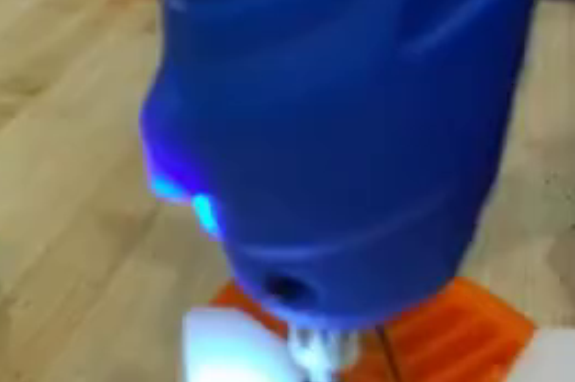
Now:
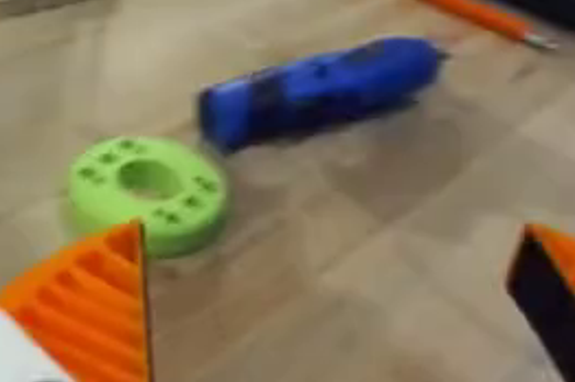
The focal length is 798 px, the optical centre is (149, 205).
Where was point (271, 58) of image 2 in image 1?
[4, 85]
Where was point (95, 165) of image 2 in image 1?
out of view
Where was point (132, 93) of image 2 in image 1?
out of view
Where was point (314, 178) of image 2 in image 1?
[77, 192]
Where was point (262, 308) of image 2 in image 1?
[55, 341]
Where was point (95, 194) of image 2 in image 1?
out of view
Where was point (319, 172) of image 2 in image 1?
[80, 185]
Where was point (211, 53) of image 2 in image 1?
out of view
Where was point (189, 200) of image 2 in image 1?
out of view
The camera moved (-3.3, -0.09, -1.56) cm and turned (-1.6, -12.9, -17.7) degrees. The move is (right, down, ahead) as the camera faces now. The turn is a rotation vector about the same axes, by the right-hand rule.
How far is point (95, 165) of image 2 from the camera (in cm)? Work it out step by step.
Match in image 1: out of view, so can't triangulate
Depth by eye ≈ 45.4 cm
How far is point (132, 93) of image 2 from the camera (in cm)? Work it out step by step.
Match in image 1: out of view, so can't triangulate
Depth by eye ≈ 55.7 cm
